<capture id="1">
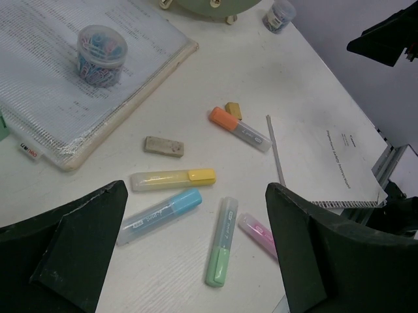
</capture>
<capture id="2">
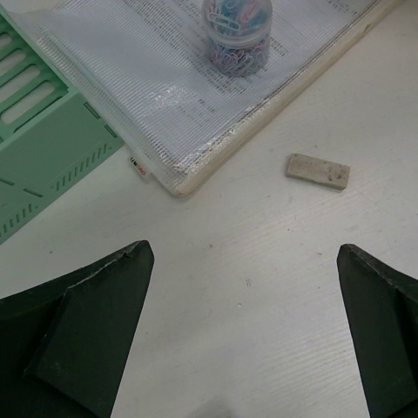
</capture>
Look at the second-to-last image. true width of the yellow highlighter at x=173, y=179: 2.3 cm
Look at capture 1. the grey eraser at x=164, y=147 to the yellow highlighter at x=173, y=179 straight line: 4.8 cm
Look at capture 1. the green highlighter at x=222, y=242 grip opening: 2.3 cm
